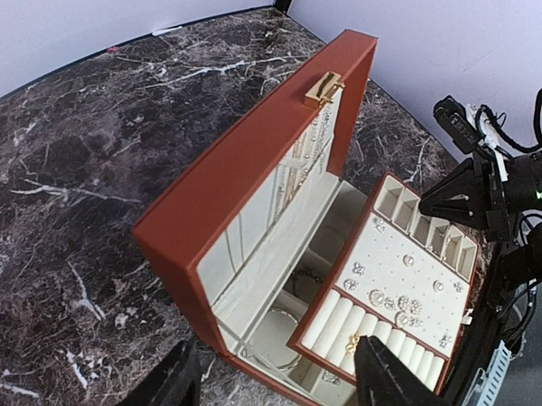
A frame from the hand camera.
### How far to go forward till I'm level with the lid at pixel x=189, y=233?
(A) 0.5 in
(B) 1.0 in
B

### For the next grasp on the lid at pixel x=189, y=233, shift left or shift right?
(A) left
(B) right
A

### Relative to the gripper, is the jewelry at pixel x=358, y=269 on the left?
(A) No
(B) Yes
A

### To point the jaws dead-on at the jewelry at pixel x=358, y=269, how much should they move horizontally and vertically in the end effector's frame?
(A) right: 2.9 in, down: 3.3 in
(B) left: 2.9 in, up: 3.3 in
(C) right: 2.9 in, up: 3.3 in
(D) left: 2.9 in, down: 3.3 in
A

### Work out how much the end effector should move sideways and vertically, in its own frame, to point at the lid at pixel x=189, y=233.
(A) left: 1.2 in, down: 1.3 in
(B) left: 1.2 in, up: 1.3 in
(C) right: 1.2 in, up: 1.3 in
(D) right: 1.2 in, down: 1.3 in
B

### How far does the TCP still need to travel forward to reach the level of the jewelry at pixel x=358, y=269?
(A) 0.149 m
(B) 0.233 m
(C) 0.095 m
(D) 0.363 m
A

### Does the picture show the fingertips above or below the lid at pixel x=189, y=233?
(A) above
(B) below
B

